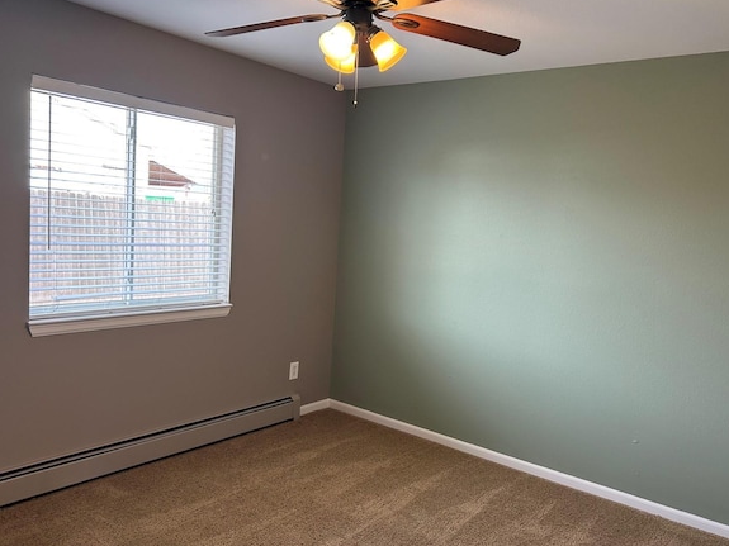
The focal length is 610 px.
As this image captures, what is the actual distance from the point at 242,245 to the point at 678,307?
2383mm

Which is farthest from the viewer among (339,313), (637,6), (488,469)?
(339,313)

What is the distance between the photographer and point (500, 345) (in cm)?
351

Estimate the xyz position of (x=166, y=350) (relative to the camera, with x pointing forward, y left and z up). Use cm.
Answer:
(333, 108, -42)

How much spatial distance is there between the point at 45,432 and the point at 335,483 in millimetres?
1415

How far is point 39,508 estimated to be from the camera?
108 inches

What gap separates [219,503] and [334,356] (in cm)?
160

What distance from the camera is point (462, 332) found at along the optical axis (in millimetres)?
3668

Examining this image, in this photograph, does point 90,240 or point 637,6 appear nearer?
point 637,6

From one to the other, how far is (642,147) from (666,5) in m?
0.87

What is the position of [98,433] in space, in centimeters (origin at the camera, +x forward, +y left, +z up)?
(307, 134, -81)

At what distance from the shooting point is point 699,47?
270 cm

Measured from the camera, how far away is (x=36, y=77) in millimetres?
2664

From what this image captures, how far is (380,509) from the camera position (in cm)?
289

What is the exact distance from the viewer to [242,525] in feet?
8.83

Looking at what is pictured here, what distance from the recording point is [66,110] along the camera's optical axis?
111 inches

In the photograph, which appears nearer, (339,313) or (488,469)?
(488,469)

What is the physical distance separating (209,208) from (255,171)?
14.0 inches

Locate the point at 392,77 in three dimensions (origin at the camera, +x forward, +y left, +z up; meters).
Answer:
(3.69, -0.17, 1.19)

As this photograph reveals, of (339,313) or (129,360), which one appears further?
(339,313)

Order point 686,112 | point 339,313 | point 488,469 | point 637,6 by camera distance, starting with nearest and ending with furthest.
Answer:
point 637,6, point 686,112, point 488,469, point 339,313

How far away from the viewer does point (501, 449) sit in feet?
11.6

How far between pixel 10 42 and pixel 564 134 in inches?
104
